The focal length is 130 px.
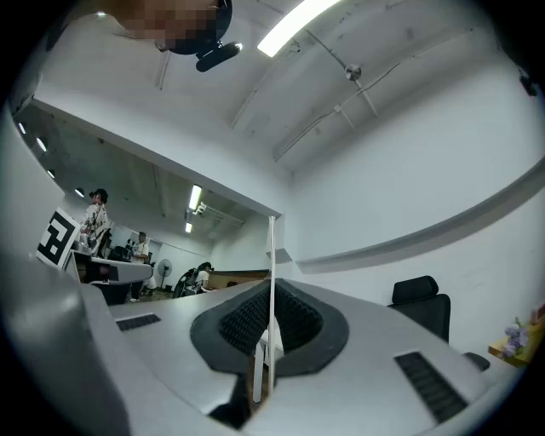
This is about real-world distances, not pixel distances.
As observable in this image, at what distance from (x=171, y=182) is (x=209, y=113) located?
290.6 centimetres

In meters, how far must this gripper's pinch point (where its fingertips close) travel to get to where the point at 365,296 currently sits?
1.29

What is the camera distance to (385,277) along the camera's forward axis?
81.1 cm

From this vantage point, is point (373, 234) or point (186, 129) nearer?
point (373, 234)

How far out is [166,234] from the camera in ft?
17.21

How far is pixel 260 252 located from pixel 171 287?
5508mm

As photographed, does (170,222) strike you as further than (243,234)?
Yes

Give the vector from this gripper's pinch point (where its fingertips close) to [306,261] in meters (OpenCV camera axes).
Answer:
(0.404, 0.473, 1.350)

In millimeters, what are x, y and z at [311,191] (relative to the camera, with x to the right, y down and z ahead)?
(546, -370, 1801)

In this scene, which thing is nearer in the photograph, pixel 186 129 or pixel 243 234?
pixel 186 129

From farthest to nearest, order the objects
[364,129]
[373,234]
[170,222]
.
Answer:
[170,222], [364,129], [373,234]

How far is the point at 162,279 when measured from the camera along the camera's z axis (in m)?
4.46

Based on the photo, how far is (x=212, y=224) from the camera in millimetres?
4988

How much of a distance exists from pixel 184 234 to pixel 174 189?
290.8cm

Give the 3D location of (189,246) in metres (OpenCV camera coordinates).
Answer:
(-4.159, 1.479, 5.640)

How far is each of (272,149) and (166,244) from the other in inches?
253.34

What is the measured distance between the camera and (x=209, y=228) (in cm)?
538.7

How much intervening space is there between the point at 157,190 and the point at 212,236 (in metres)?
3.26

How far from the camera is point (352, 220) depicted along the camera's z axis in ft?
3.73

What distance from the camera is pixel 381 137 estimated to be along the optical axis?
108.9cm

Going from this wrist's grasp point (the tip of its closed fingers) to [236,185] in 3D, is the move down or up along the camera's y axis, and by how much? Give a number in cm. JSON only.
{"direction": "up", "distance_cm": 44.6}

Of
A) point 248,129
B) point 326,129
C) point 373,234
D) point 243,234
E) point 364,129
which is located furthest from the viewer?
point 243,234

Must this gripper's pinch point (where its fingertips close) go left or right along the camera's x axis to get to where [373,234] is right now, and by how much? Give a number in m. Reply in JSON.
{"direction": "right", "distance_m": 0.849}

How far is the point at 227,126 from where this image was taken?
1801 mm

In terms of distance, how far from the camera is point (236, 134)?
186.2cm

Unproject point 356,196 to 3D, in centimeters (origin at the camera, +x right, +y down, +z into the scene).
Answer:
(85.0, -21.0, 118.2)

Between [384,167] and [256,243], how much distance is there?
2.43 m
